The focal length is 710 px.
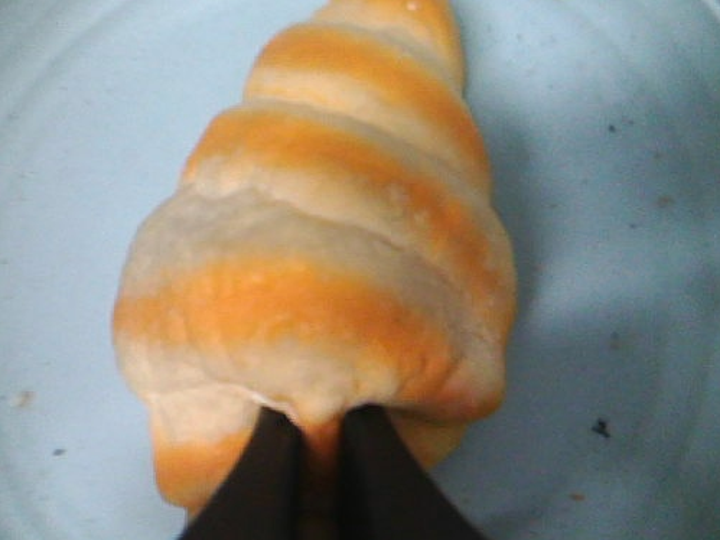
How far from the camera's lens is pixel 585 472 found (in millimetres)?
139

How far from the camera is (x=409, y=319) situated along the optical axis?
10.8 cm

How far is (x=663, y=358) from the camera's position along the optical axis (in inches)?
5.49

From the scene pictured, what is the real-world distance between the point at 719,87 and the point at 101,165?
0.139 metres

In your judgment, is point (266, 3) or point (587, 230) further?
point (266, 3)

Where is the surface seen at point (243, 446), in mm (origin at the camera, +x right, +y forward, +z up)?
(-18, 110, -28)

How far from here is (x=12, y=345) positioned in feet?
0.546

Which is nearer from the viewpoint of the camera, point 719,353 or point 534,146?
point 719,353

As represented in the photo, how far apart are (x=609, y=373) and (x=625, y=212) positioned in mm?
33

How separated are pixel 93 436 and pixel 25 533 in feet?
0.077

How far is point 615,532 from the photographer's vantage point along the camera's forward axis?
0.137 m

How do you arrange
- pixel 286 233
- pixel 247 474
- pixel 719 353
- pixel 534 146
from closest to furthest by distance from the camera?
pixel 247 474 → pixel 286 233 → pixel 719 353 → pixel 534 146

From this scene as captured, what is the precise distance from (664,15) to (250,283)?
105 millimetres

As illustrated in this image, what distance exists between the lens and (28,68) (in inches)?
7.17

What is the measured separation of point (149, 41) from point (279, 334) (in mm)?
114

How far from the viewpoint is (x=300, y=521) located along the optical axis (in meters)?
0.083

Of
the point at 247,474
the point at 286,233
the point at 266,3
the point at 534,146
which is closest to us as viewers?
the point at 247,474

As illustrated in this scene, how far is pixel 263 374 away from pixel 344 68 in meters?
0.059

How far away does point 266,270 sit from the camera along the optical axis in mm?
105

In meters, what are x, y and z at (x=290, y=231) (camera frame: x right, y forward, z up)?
(-0.011, 0.109, 0.006)

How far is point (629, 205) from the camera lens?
14.8cm

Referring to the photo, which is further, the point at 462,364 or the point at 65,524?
the point at 65,524

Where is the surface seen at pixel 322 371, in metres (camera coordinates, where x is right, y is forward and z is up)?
(-0.005, 0.102, -0.015)
